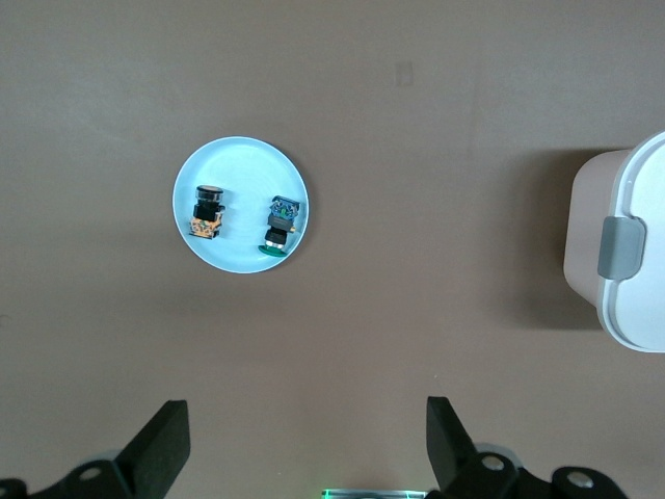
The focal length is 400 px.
Should an alarm that triggers when the orange switch at [208, 211] is left of the gripper in the camera view stay silent? Return JSON. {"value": "no"}
Scanning the photo from its right edge to its left, does the centre come after or before the orange switch at [208, 211]? Return JSON. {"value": "before"}
